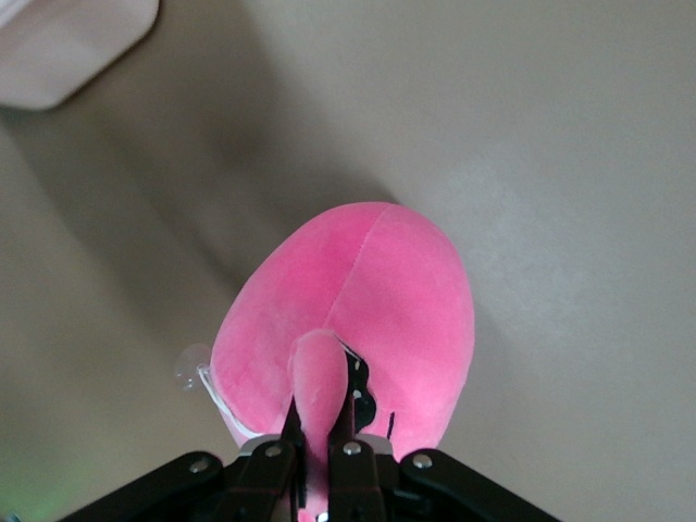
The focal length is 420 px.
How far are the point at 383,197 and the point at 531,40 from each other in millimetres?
177

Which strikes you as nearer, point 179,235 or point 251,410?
point 251,410

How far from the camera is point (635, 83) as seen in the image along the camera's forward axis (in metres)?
0.338

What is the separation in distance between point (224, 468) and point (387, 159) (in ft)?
1.014

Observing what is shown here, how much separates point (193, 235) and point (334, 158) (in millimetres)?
161

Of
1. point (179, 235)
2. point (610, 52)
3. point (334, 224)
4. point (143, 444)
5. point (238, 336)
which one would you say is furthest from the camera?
point (143, 444)

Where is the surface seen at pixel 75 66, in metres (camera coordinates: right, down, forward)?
(-0.246, -0.175, 0.372)

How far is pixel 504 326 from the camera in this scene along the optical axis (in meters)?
0.379

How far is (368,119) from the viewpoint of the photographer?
37.7 cm

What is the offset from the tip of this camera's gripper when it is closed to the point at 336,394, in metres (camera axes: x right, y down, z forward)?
(0.006, -0.014, -0.018)

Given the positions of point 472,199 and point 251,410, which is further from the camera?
point 472,199

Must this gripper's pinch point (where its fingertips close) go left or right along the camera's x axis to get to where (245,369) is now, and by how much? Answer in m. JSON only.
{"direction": "left", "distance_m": 0.038}

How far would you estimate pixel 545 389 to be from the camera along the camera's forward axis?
1.245 feet

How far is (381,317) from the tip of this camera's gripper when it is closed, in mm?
60

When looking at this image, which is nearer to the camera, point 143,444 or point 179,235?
point 179,235

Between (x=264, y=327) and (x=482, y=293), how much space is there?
0.238 meters

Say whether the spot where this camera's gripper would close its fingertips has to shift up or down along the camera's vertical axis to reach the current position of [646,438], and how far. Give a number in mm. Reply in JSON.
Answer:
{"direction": "down", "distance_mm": 97}

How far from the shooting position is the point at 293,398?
0.150 meters

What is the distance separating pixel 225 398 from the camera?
19.2cm

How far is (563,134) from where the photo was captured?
35.1 centimetres

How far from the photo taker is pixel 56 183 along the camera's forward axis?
43.7 centimetres

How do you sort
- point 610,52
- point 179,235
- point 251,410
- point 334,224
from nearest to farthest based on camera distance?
point 251,410
point 334,224
point 610,52
point 179,235

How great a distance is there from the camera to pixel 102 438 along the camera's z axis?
46.6cm

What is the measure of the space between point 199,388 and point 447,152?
340 millimetres

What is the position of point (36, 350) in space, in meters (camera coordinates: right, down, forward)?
(-0.351, 0.098, 0.466)

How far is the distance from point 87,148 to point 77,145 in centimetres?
1.2

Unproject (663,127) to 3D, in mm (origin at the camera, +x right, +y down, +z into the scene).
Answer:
(254, -110, 338)
